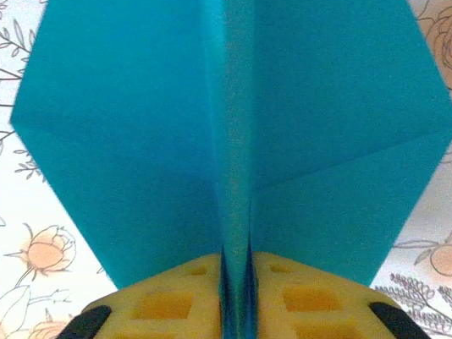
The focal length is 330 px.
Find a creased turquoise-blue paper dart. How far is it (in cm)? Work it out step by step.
Location: (234, 98)
Edge pixels: (56, 192), (412, 17)
Size in the image = √((412 − 56)² + (192 − 17)²) = 397 px
Real size ≈ 11.2 cm
Distance = focal length × real size / size in the image = 330 × 11.2 / 397 = 9.3 cm
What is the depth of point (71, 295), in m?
0.12
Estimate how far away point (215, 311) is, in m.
0.06
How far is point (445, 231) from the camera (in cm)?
10.5
